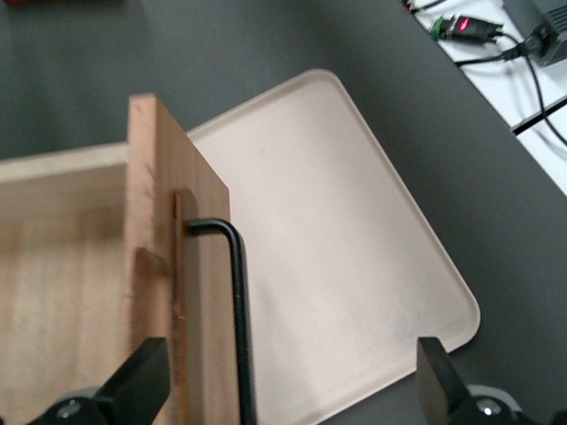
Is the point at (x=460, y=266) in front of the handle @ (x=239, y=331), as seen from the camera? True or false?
False
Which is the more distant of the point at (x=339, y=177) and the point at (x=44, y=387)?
The point at (x=339, y=177)
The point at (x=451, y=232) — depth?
Approximately 18.6 inches
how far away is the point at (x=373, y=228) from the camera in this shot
Approximately 19.4 inches
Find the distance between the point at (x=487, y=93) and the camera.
Approximately 20.1 inches
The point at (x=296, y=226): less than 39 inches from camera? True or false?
True
